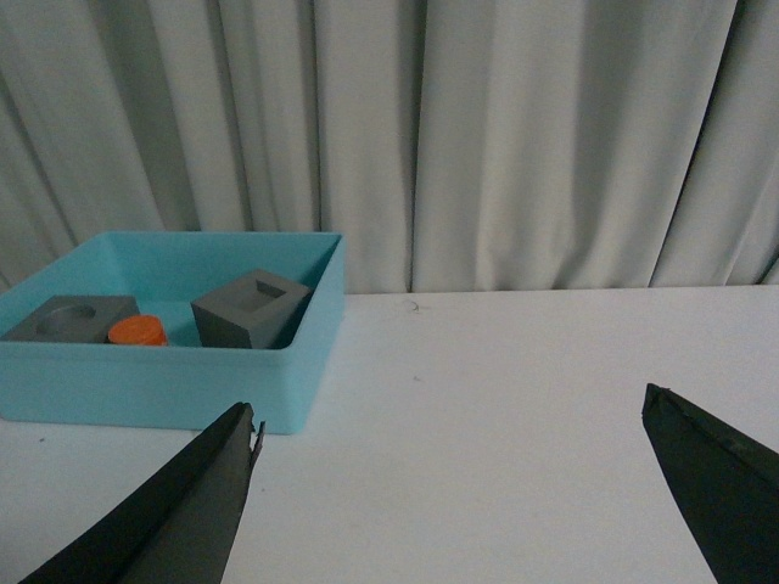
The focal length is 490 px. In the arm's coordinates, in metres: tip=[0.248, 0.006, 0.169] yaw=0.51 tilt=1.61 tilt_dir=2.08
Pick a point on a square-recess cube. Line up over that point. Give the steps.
Square-recess cube: at (252, 313)
Going straight down, the gripper lands: below the image
Error right in the image ≈ -0.148 m
Error up in the image ≈ 0.331 m
Image right, in the arm's axes = (cos(yaw), sin(yaw)) = (cos(0.51), sin(0.51)) = (0.873, 0.488)
Image up, in the arm's axes = (-sin(yaw), cos(yaw)) = (-0.488, 0.873)
Move = error right × image right + error up × image up = -0.148 × (0.873, 0.488) + 0.331 × (-0.488, 0.873) = (-0.291, 0.217) m
Target = tip + move = (0.248, 0.006) + (-0.291, 0.217) = (-0.043, 0.223) m
Length of the move = √((-0.291)² + 0.217²) = 0.363 m
Lined up before the move (within 0.02 m)? 0.363 ≥ 0.02, so no
